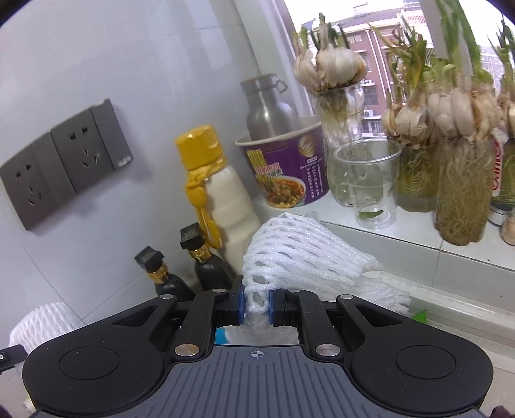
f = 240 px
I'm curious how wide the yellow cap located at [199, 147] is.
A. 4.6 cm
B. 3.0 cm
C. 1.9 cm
A. 4.6 cm
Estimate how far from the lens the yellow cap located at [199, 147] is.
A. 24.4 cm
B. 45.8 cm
A. 24.4 cm
